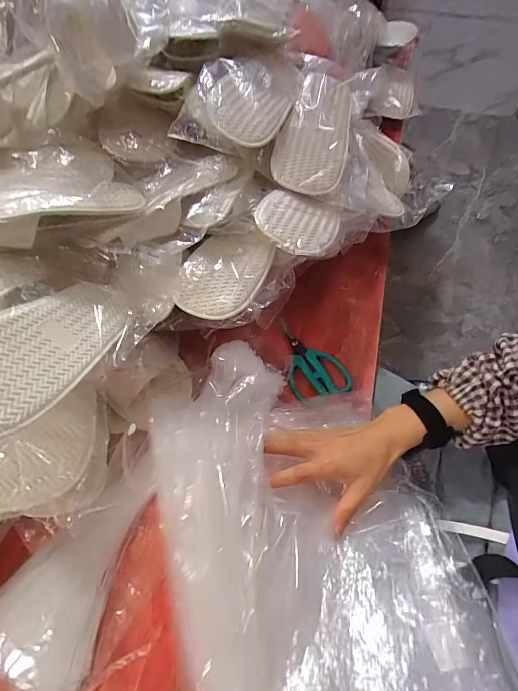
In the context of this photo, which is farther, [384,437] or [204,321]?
[204,321]

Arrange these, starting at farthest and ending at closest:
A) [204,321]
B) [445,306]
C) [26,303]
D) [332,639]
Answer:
[445,306]
[204,321]
[26,303]
[332,639]

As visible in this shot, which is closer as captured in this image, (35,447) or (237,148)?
(35,447)

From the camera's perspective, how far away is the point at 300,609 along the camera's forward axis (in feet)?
1.122

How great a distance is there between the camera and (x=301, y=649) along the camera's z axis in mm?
321

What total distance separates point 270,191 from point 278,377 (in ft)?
0.793

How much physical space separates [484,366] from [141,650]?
1.501ft

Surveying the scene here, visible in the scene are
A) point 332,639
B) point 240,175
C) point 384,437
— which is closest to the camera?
point 332,639

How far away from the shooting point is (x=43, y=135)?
479 mm

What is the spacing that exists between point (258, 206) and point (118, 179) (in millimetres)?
177

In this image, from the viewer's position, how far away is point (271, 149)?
46.9 centimetres

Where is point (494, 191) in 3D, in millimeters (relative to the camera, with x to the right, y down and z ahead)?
(1014, -663, 1592)

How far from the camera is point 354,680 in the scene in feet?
1.010

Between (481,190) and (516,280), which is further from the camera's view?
(481,190)

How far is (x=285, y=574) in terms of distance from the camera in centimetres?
35.2

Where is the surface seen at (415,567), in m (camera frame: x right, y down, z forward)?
(0.156, 0.222, 0.370)

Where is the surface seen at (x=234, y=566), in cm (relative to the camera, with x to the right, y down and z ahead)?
(-2.3, 20.1, 33.6)

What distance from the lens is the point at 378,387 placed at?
1.795 feet

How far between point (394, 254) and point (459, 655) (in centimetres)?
119.4

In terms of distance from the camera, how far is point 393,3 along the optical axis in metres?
1.519

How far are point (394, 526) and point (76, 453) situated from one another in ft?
1.132

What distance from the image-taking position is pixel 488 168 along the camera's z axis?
1.663 m

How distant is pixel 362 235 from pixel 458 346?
77.8cm
